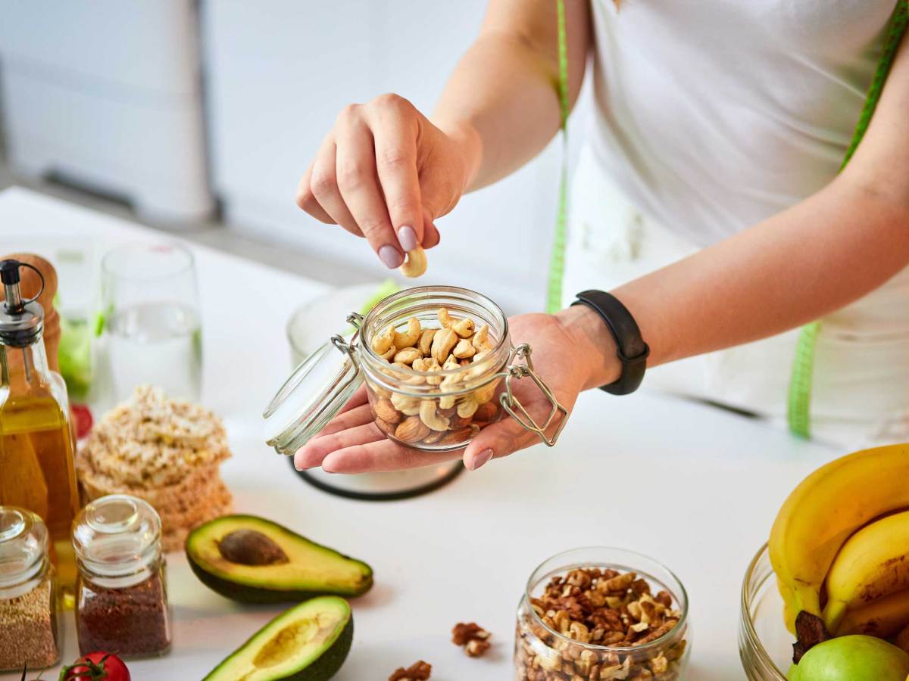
What's the camera depth reading for the drinking glass?
[a] 44.3 in [b] 20.4 in
=> a
What's the range from the camera to the avocado half with pit at pixel <269, 562>?
[a] 157.2 in [b] 76.9 in [c] 37.6 in
=> c
Is the pile of nuts at pixel <444, 391> farther from the camera than the spot at pixel <645, 176>, or is it the other way around?
[a] the pile of nuts at pixel <444, 391> [b] the spot at pixel <645, 176>
=> b
Please compare the spot at pixel <204, 536> and the glass jar at pixel <408, 387> and say which is nearer to the camera.
[a] the glass jar at pixel <408, 387> [b] the spot at pixel <204, 536>
=> a
Which has more distance from the camera: the spot at pixel <176, 543> or the glass jar lid at pixel <312, 396>?
[a] the spot at pixel <176, 543> [b] the glass jar lid at pixel <312, 396>
=> a
Depth of the spot at pixel <408, 444> from the viewer?
[a] 32.9 in [b] 268.8 in [c] 133.4 in [d] 66.2 in
=> a
What is the Euclidean distance between the pile of nuts at pixel <444, 391> and the drinking glass at pixel <151, 319>?
[a] 15.6 in [b] 10.5 in [c] 7.1 in [d] 4.8 in
=> a
